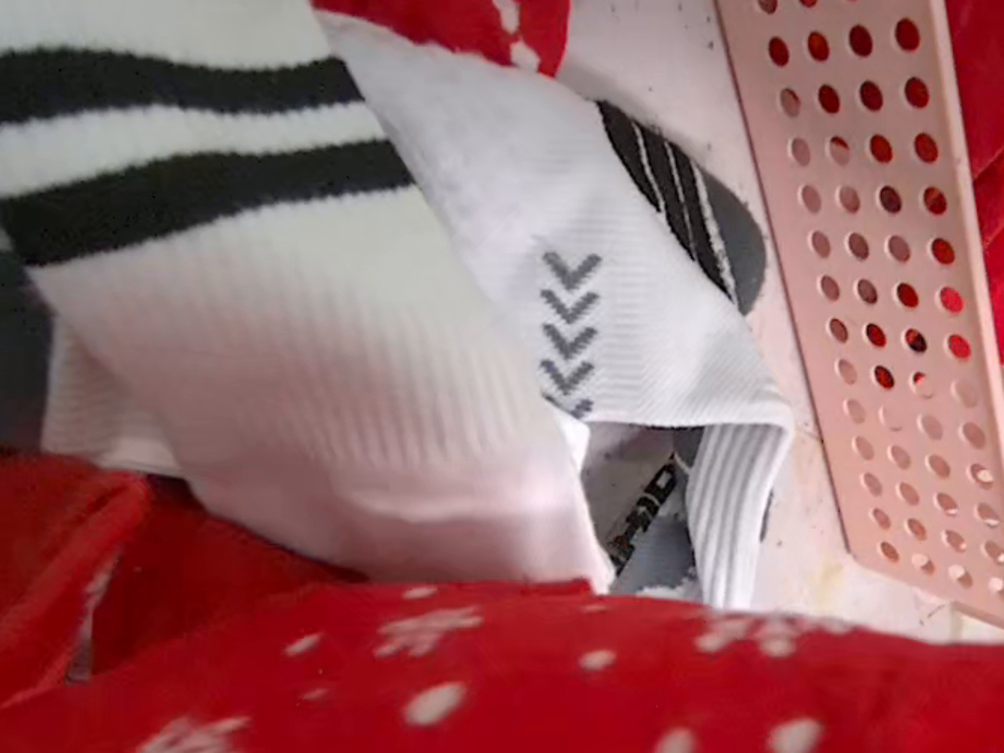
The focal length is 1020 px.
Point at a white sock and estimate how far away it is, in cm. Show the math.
Location: (219, 223)
Edge pixels: (64, 327), (389, 144)
Size in the image = √((389 - 64)² + (327 - 144)²) = 373 px
Real size ≈ 6.0 cm
Depth = focal length · real size / size in the image = 1020 · 6.0 / 373 = 16.4 cm
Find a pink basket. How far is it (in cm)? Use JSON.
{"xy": [952, 429], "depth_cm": 32.7}
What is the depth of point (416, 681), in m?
0.115
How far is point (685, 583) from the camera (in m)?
0.305
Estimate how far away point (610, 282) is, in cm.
24.7
